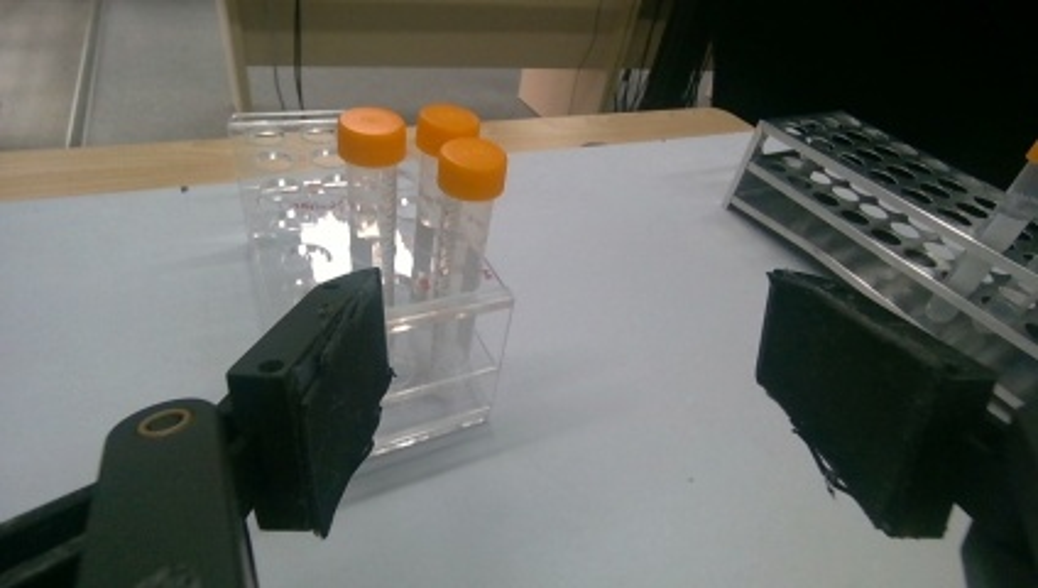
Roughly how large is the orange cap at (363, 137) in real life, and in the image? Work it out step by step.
Actual span ≈ 2.0 cm
Endpoints: (339, 137), (405, 137)
Span in the image = 405 − 339 = 66 px
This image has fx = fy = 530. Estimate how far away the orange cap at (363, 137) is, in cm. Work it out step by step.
Distance from the camera = focal length × actual span / span in the image = 530 × 2.0 / 66 = 16.1 cm
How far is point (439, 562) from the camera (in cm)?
18.5
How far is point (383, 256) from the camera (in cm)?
18.4
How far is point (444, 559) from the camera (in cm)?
18.6
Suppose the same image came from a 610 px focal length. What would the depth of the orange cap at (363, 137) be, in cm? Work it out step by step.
Distance from the camera = focal length × actual span / span in the image = 610 × 2.0 / 66 = 18.5 cm
